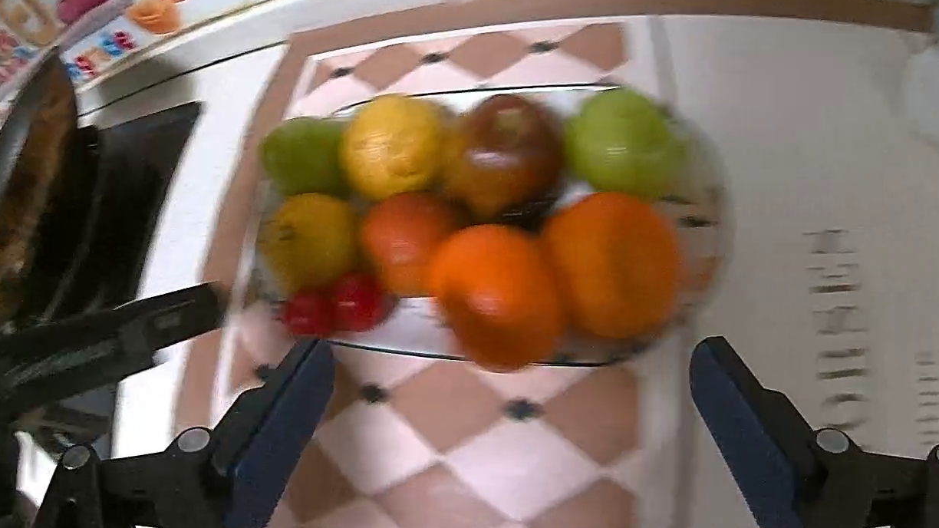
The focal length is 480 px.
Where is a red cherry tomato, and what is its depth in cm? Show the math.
Pixel: (358, 299)
Edge pixels: (340, 280), (374, 326)
Span in pixels = sqrt((374 - 340)^2 + (326 - 280)^2) = 57 px
Actual span: about 2.9 cm
Distance = focal length * actual span / span in pixels = 480 * 2.9 / 57 = 24.4 cm
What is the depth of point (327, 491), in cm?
22.4
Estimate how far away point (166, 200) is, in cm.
35.7
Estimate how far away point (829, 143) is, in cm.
25.2
